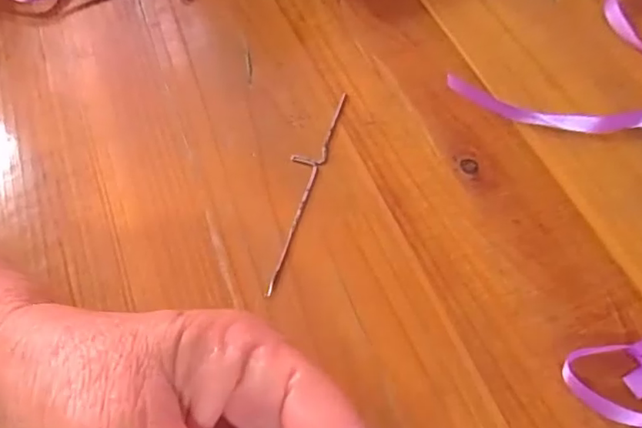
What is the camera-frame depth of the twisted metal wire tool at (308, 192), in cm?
28.0
